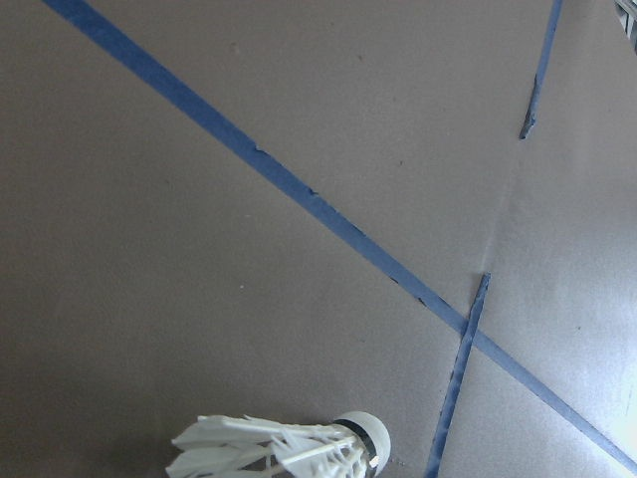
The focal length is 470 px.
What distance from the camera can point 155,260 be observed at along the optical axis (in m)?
0.168

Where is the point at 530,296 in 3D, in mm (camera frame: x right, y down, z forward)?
(151, 35, 331)

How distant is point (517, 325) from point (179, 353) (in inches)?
9.25

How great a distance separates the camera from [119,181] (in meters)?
0.162

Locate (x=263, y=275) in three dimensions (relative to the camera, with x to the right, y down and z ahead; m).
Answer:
(-0.023, 0.012, 0.195)

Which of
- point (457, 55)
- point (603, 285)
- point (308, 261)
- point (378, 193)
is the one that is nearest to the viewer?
point (308, 261)

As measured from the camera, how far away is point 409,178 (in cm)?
25.8

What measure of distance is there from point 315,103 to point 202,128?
61mm

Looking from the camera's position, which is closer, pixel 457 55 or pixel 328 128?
pixel 328 128

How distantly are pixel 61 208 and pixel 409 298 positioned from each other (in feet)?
0.558

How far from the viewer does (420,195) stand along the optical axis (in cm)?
26.3

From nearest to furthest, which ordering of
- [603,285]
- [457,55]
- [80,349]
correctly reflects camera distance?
[80,349], [457,55], [603,285]

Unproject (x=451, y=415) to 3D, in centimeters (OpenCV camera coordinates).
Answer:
(7.5, 9.5, 26.5)

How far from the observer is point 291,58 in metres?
0.214

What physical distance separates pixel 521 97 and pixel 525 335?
0.172m

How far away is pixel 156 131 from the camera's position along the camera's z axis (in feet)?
0.564

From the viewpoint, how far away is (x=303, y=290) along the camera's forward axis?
20.7cm

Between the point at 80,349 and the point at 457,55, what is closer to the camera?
the point at 80,349

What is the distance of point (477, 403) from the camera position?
0.921 ft

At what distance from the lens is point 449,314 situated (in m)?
0.270

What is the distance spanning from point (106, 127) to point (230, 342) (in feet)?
0.295

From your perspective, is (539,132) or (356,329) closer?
(356,329)

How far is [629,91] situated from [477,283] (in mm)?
359
